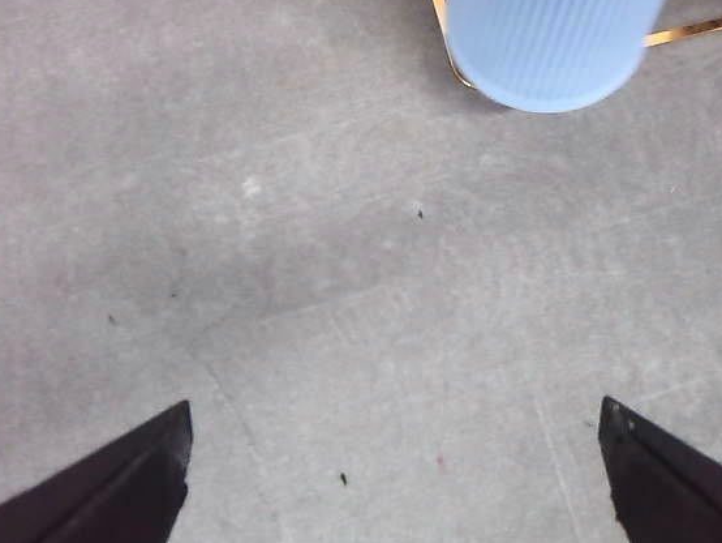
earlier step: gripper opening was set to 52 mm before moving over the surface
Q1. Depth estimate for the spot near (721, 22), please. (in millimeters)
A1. 293 mm

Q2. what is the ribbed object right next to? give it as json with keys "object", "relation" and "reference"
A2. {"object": "light blue ribbed object", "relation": "next to", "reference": "thin gold-coloured bars"}

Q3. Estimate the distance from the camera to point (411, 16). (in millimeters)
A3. 296 mm

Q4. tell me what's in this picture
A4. a light blue ribbed object with thin gold-coloured bars by it sits at the top of a scuffed grey surface, with two dark gripper fingers at the bottom corners.

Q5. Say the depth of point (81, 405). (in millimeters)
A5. 269 mm

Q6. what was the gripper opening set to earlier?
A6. 52 mm

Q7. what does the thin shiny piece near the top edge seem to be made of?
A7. it looks like it's made of metal.

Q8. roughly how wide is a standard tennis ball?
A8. a tennis ball is about 6.7 cm across.

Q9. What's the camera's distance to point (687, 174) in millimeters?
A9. 282 mm

